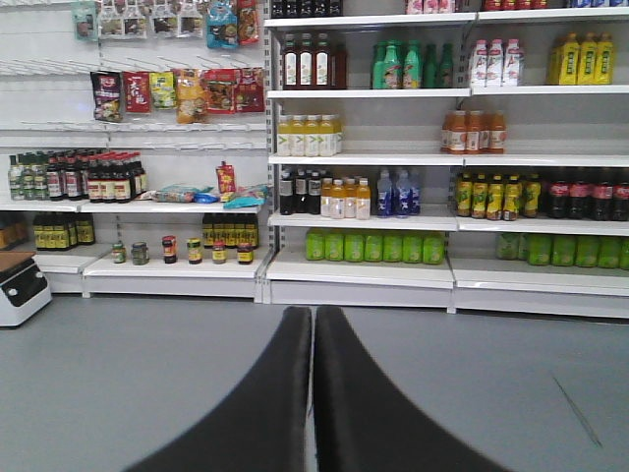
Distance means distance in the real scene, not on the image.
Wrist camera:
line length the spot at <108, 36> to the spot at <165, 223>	1.02 metres
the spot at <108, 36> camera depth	2.51 metres
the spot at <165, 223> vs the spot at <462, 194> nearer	The spot at <462, 194>
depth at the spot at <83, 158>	2.52 metres
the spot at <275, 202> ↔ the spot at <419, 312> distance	0.93 metres
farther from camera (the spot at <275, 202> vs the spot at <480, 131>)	The spot at <275, 202>
